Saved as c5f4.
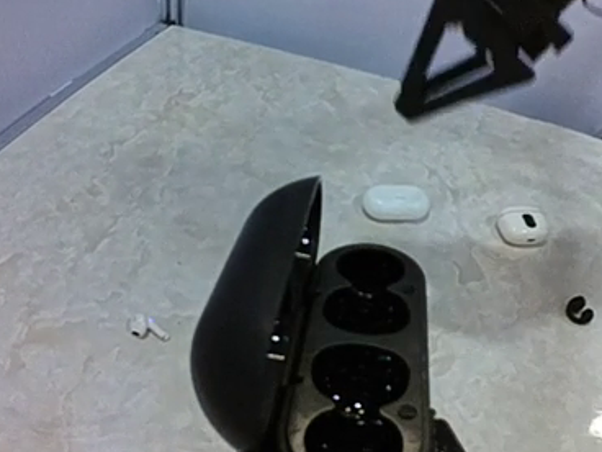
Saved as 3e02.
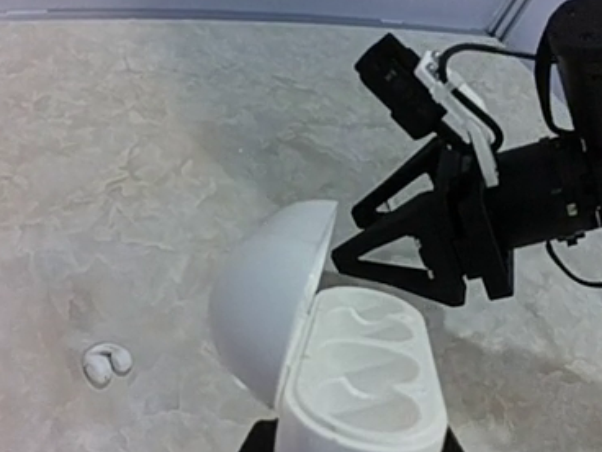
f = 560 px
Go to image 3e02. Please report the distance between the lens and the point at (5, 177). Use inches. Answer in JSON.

{"result_in": 14.1}

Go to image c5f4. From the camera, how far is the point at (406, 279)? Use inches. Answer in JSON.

{"result_in": 4.5}

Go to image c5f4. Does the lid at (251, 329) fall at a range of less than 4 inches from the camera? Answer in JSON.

{"result": true}

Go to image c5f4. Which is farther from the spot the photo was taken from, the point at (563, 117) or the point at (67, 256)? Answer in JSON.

{"result": "point at (563, 117)"}

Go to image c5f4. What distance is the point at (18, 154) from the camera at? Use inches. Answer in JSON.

{"result_in": 22.0}

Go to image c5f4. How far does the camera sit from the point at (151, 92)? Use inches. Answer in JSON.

{"result_in": 26.5}

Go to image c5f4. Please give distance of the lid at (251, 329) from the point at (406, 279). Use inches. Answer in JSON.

{"result_in": 1.7}

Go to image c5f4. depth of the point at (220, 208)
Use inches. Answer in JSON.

{"result_in": 21.0}

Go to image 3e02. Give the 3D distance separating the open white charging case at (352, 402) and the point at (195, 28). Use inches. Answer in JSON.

{"result_in": 21.8}

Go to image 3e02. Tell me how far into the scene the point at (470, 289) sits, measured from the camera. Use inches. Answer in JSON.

{"result_in": 18.2}

